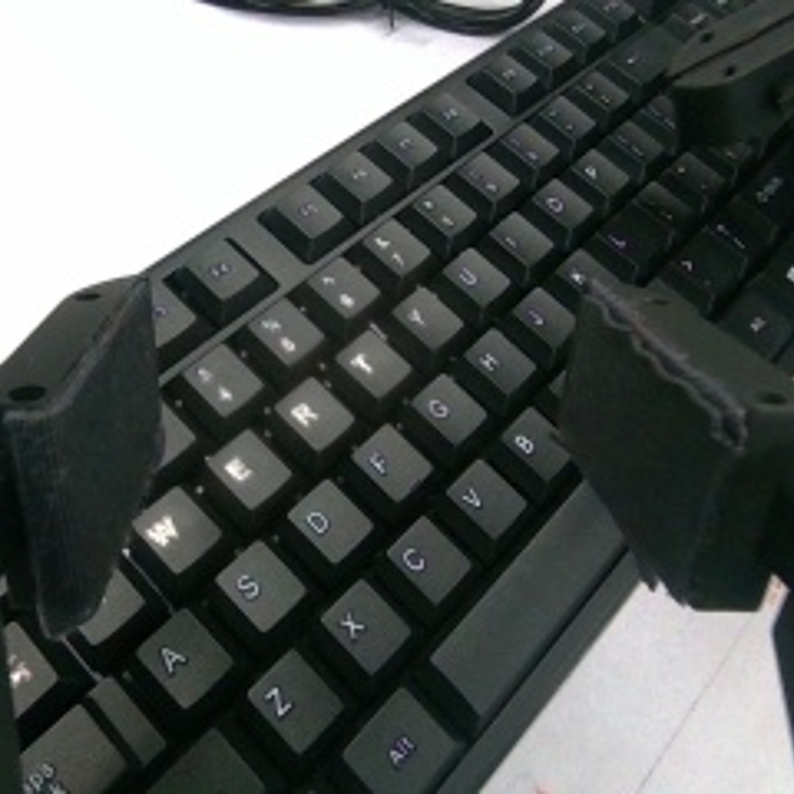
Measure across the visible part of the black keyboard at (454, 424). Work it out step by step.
Actual span ≈ 12.0 cm
Edge pixels: (204, 235), (623, 552)
Span in the image = √((623 - 204)² + (552 - 235)²) = 525 px
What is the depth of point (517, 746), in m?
0.147
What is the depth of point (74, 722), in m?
0.123
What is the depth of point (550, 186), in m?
0.194
